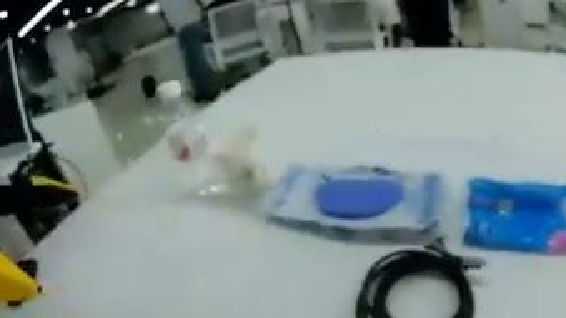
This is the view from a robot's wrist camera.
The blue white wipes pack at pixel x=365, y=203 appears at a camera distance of three hundred ninety-three millimetres.
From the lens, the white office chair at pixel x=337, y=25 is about two thousand three hundred seventy-one millimetres away.
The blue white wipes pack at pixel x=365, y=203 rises eighteen millimetres from the table.
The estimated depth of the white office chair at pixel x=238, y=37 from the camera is two thousand seven hundred twenty-one millimetres.
